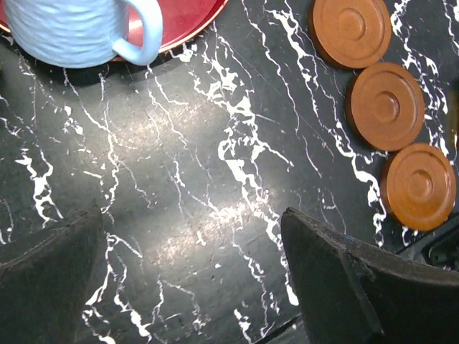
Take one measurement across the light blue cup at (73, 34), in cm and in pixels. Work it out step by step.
Real size ≈ 12.3 cm
Edge pixels: (11, 34), (162, 34)
Size in the image = 162 - 11 = 151 px
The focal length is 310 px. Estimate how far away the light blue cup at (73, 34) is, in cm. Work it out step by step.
Depth = focal length · real size / size in the image = 310 · 12.3 / 151 = 25.3 cm
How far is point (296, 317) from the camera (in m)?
0.35
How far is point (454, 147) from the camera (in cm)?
41.3
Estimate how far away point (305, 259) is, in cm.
11.6
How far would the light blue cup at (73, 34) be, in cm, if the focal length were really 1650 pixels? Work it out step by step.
Depth = focal length · real size / size in the image = 1650 · 12.3 / 151 = 134.4 cm
